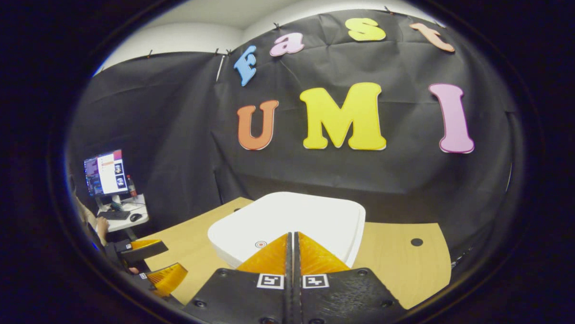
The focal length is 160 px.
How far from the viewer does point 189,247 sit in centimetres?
43.3

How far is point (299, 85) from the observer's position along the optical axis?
0.63 m

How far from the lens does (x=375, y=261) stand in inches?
12.79

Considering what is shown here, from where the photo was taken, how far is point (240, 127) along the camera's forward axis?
2.920ft

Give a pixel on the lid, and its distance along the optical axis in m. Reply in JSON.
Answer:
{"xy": [317, 216], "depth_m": 0.205}

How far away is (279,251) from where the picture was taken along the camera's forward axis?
0.338ft

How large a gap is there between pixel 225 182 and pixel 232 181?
87mm

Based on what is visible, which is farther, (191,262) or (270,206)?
(191,262)

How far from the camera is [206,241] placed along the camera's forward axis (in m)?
0.49

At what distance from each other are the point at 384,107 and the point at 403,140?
0.501 feet

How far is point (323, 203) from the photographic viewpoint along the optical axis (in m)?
0.24

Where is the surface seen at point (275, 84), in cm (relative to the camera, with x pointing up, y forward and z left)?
(46.3, 71.3, 6.8)

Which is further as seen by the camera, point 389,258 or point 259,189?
point 259,189

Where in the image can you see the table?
[398, 266]

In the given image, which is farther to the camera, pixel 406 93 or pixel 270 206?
pixel 406 93

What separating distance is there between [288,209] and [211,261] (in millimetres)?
442

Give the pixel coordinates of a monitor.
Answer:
[104, 173]

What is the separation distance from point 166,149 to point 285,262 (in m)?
1.17

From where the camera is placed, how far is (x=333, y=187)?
2.005ft

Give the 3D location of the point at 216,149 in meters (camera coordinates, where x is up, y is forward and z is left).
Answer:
(0.111, 1.032, 0.523)
